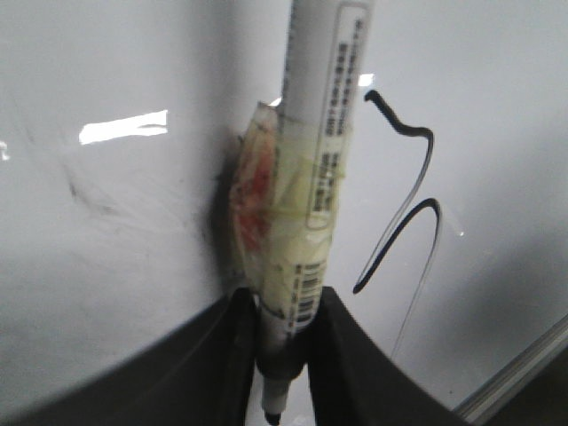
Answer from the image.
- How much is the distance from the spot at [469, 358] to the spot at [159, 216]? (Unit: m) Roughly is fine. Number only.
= 0.17
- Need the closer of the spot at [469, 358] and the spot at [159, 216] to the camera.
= spot at [159, 216]
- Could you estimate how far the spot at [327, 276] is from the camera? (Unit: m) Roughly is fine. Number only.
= 0.13
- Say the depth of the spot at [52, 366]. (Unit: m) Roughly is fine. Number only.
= 0.09
